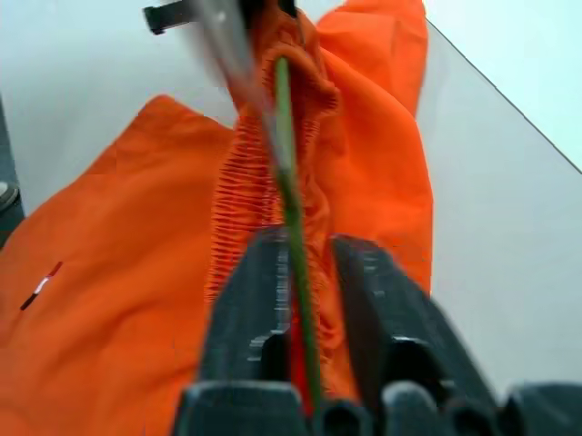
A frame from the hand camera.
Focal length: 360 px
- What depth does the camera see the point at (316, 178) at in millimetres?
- 196 mm.
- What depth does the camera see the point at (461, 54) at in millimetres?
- 304 mm.
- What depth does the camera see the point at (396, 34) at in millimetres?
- 267 mm.
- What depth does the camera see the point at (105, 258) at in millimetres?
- 214 mm.
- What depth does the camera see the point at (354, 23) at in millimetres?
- 268 mm.
